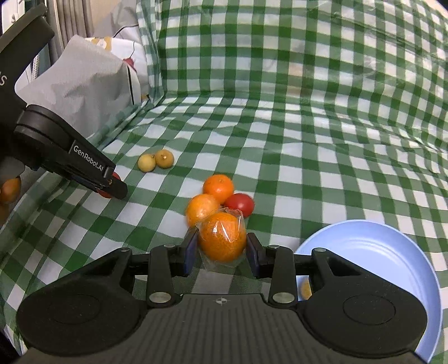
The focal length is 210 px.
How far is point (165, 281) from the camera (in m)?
0.066
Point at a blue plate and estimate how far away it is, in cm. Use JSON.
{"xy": [377, 247], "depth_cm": 17.9}
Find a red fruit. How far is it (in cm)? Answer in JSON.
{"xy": [243, 202], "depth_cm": 22.8}
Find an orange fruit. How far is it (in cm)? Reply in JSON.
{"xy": [218, 186], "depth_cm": 23.9}
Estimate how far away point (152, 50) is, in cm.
40.9
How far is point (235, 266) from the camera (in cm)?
19.0
